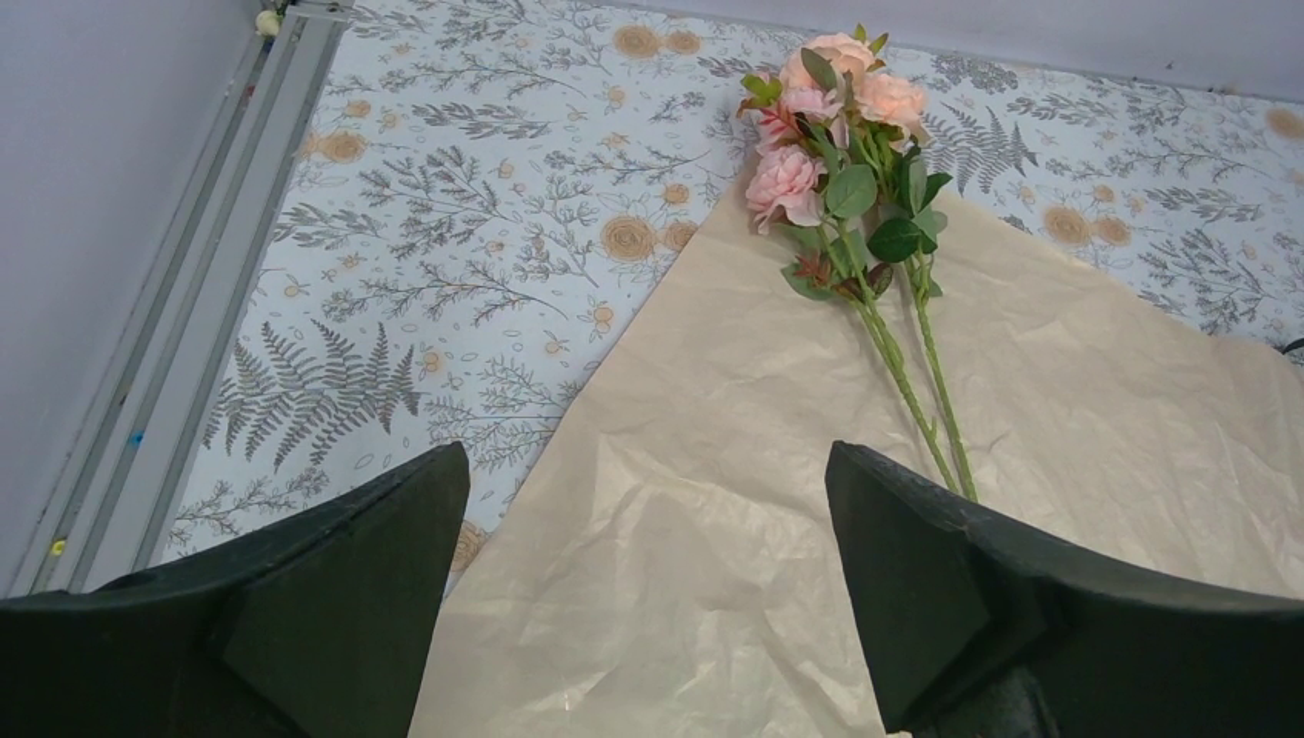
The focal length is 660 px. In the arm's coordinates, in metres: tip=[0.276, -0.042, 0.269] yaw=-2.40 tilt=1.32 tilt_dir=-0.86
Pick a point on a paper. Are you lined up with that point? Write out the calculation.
Paper: at (645, 618)
Spot straight below the gripper: (599, 596)
Error right in the image ≈ 0.026 m
Error up in the image ≈ -0.012 m
Image right, in the arm's axes = (cos(yaw), sin(yaw)) = (cos(-2.40), sin(-2.40)) = (-0.737, -0.675)
Image up, in the arm's axes = (-sin(yaw), cos(yaw)) = (0.675, -0.737)
Move = error right · image right + error up · image up = 0.026 · (-0.737, -0.675) + (-0.012) · (0.675, -0.737) = (-0.027, -0.009) m
New position = tip + move = (0.276, -0.042) + (-0.027, -0.009) = (0.249, -0.051) m
Distance to move = √((-0.027)² + (-0.009)²) = 0.028 m
Lined up (within 0.02 m)? 0.028 ≥ 0.02, so no
